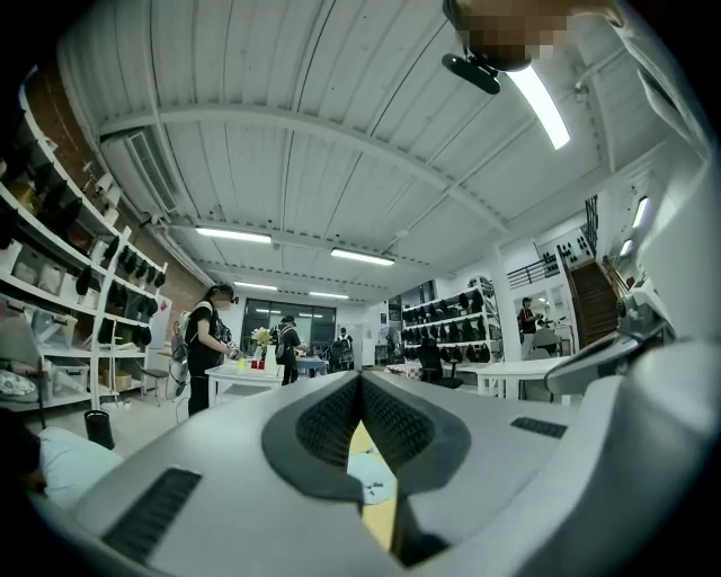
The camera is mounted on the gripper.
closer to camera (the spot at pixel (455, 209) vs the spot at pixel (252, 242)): The spot at pixel (455, 209).
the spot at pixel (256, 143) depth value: 132 cm.
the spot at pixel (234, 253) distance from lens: 338 cm.
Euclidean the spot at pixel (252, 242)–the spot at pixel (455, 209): 375 cm.
